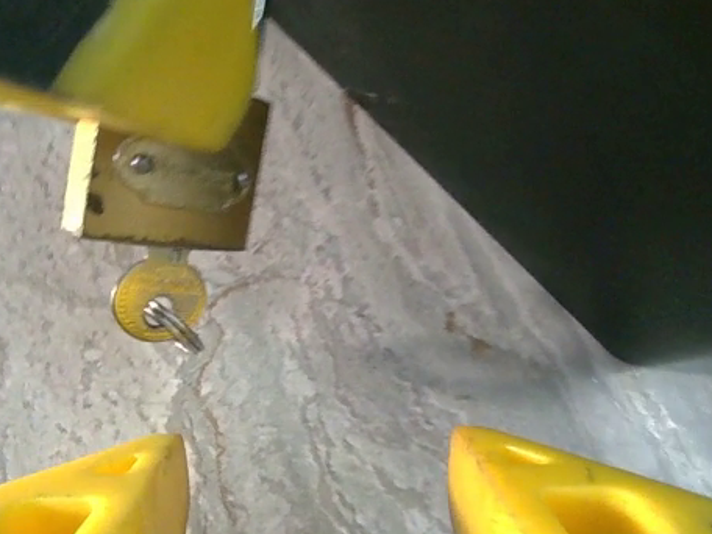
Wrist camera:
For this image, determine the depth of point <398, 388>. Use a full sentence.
The camera sees point <398, 388> at a depth of 131 millimeters.
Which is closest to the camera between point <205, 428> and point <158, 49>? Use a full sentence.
The nearer to the camera, of point <205, 428> and point <158, 49>, is point <158, 49>.
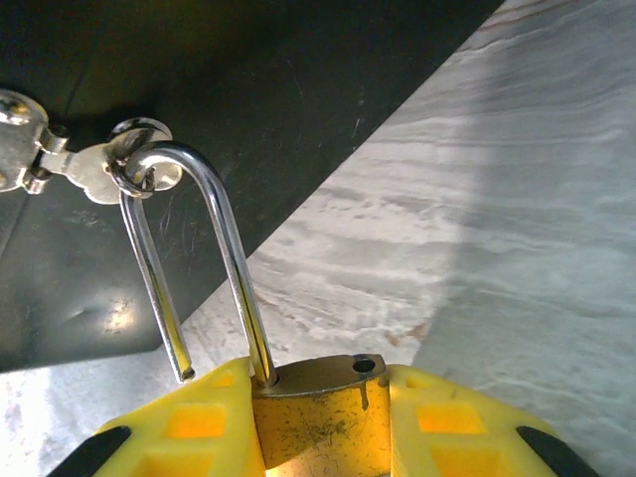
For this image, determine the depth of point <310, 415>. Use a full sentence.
The camera sees point <310, 415> at a depth of 75 millimeters.
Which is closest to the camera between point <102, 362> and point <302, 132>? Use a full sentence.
The nearer to the camera, of point <102, 362> and point <302, 132>, is point <302, 132>.
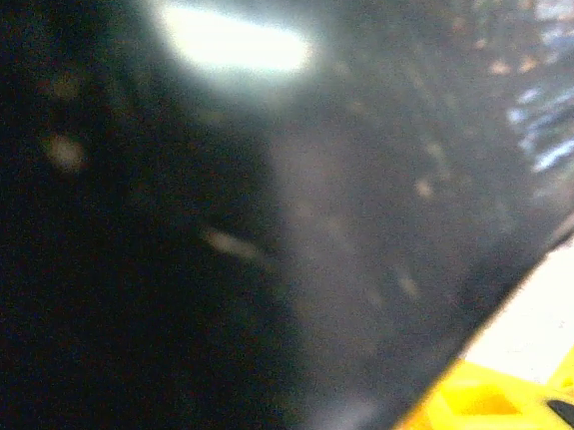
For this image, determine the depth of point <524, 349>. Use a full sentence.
The camera sees point <524, 349> at a depth of 193 millimeters.
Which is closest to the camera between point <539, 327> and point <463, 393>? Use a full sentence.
The nearer to the camera, of point <539, 327> and point <463, 393>, is point <463, 393>.
